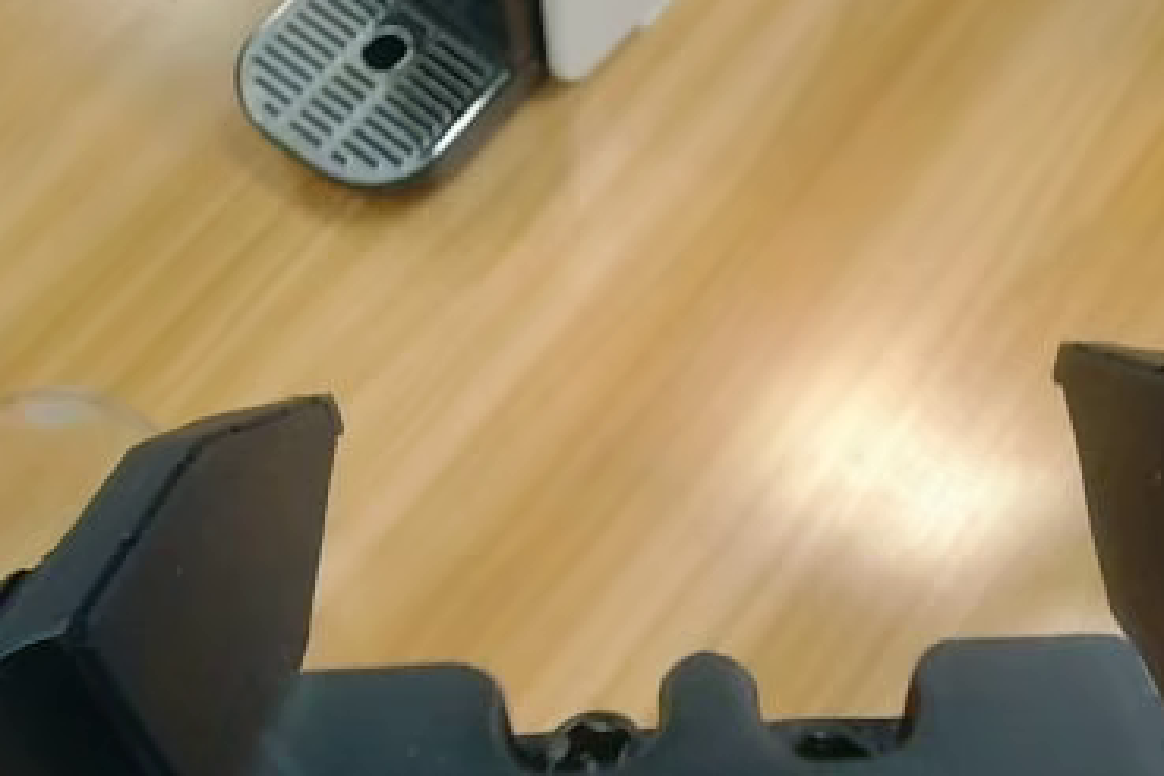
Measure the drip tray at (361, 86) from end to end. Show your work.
Actual size ~ 8.1 cm
Opposite edges: (275, 17), (451, 149)
Apparent size = sqrt((451 - 275)**2 + (149 - 17)**2) = 220 px
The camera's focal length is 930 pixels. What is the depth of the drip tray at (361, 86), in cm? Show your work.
Depth = focal length * actual size / apparent size = 930 * 8.1 / 220 = 34.2 cm
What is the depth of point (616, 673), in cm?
32.8
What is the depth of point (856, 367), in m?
0.360
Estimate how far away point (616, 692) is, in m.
0.327
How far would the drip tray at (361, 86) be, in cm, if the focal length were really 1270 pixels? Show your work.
Depth = focal length * actual size / apparent size = 1270 * 8.1 / 220 = 46.8 cm
